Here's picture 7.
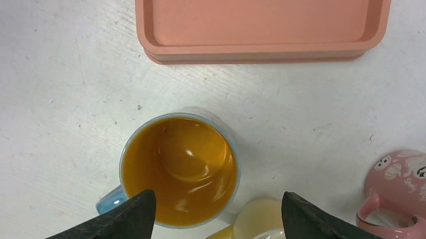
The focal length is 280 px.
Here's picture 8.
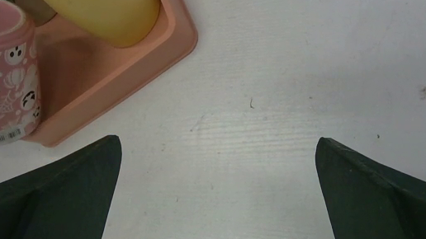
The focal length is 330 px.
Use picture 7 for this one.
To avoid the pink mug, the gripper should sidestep left.
